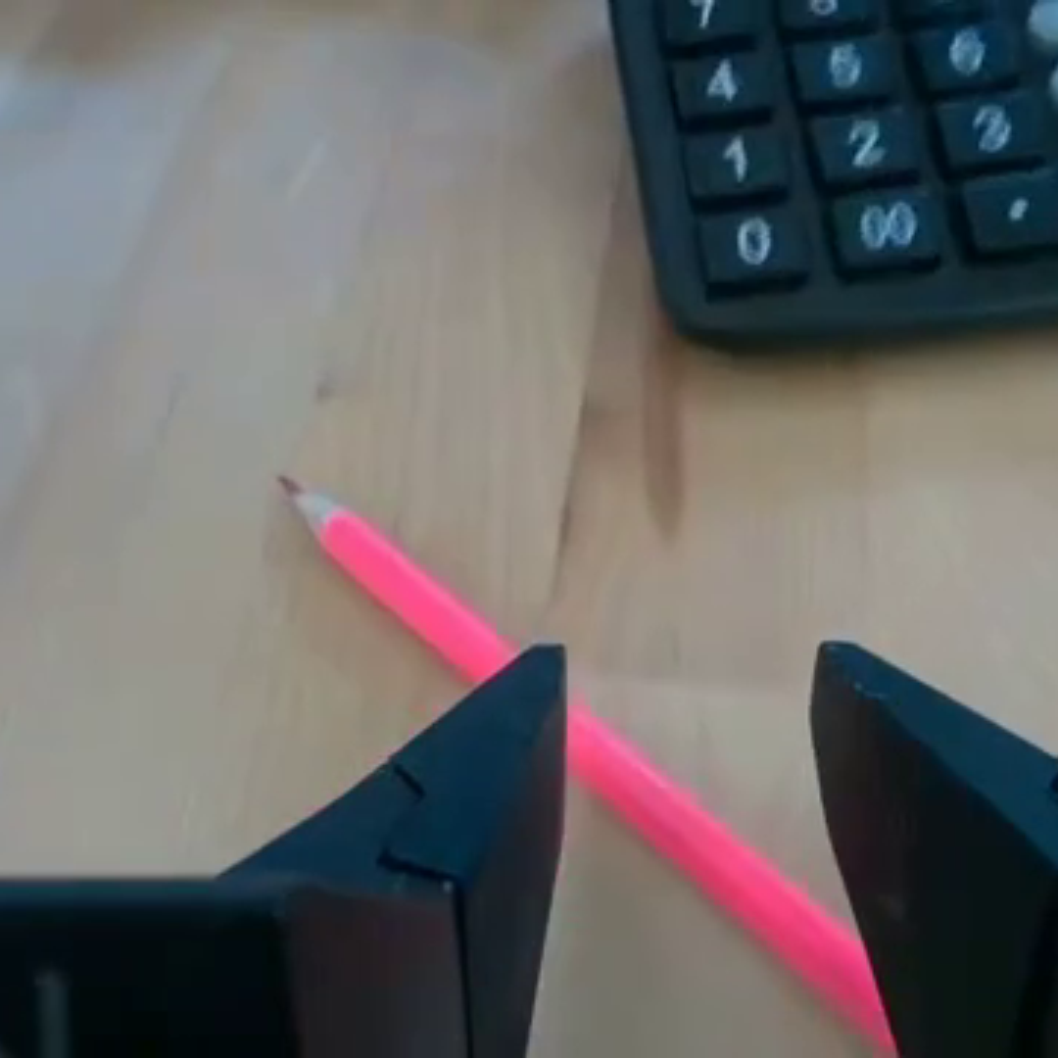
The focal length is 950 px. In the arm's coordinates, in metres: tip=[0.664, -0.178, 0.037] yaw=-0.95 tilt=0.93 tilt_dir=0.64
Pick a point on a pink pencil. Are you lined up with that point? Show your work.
Pink pencil: at (645, 800)
Going straight down, the gripper lands at: (678, 774)
Gap right in the image: about -0.004 m
Gap up in the image: about -0.004 m
Image right, in the arm's axes = (cos(yaw), sin(yaw)) = (cos(-0.95), sin(-0.95)) = (0.582, -0.813)
Image up, in the arm's axes = (-sin(yaw), cos(yaw)) = (0.813, 0.582)
Move = gap right * image right + gap up * image up = -0.004 * (0.582, -0.813) + (-0.004) * (0.813, 0.582) = (-0.006, 0.001) m
New position = tip + move = (0.664, -0.178) + (-0.006, 0.001) = (0.658, -0.177) m
Length of the move = sqrt((-0.006)^2 + 0.001^2) = 0.006 m
Lined up (within 0.02 m)? 0.006 < 0.02, so yes
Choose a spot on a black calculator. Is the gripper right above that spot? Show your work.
Black calculator: at (977, 133)
Going straight down, the gripper lands at: (678, 774)
Gap right in the image: about 0.055 m
Gap up in the image: about 0.101 m
Image right, in the arm's axes = (cos(yaw), sin(yaw)) = (cos(-0.95), sin(-0.95)) = (0.582, -0.813)
Image up, in the arm's axes = (-sin(yaw), cos(yaw)) = (0.813, 0.582)
Move = gap right * image right + gap up * image up = 0.055 * (0.582, -0.813) + 0.101 * (0.813, 0.582) = (0.114, 0.014) m
New position = tip + move = (0.664, -0.178) + (0.114, 0.014) = (0.778, -0.164) m
Length of the move = sqrt(0.114^2 + 0.014^2) = 0.115 m
Lined up (within 0.02 m)? 0.115 >= 0.02, so no
